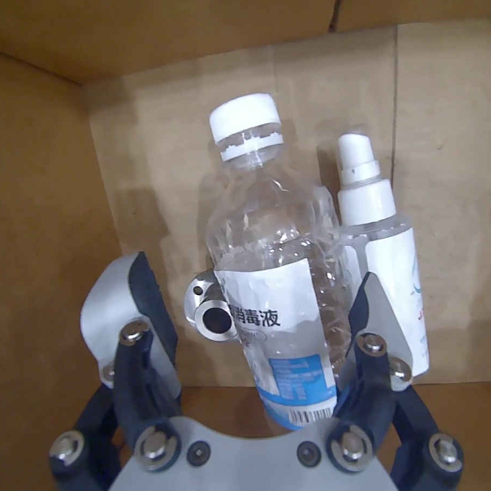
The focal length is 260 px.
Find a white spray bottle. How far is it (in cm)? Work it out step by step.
Pixel: (377, 238)
Edge pixels: (347, 260), (415, 249)
Size in the image = sqrt((415 - 347)^2 + (260 - 249)^2) = 69 px
Actual size ≈ 3.4 cm
Depth = focal length * actual size / size in the image = 260 * 3.4 / 69 = 12.8 cm
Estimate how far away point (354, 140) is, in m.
0.12
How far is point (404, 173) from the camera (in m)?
0.15
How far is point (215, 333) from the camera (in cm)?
16.8
